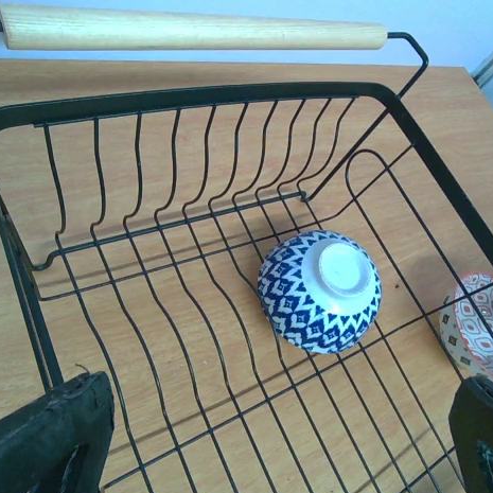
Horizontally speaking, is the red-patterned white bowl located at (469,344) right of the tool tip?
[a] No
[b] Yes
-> b
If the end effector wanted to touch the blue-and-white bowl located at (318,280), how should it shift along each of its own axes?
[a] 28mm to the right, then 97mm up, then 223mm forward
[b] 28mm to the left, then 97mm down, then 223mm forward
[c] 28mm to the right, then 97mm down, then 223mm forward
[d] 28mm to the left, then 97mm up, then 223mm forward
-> c
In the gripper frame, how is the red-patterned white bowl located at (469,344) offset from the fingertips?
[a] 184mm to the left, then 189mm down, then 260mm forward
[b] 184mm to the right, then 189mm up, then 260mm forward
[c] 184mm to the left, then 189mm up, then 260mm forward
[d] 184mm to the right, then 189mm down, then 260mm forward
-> d
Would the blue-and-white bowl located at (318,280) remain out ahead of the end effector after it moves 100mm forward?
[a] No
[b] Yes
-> b
